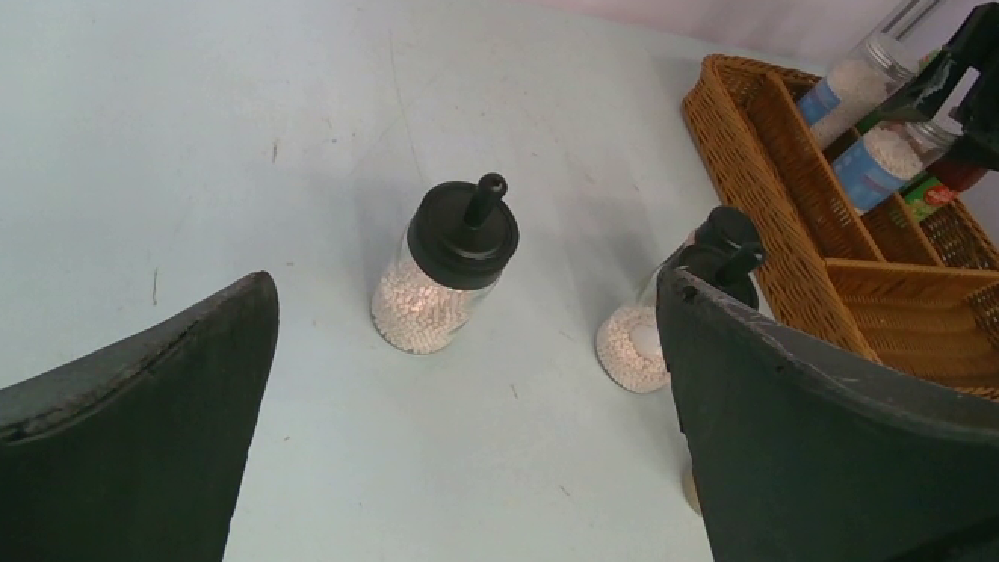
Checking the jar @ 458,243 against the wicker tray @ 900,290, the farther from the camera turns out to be the wicker tray.
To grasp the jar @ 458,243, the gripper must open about 5.6 cm.
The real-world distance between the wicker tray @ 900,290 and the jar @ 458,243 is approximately 50.6 cm.
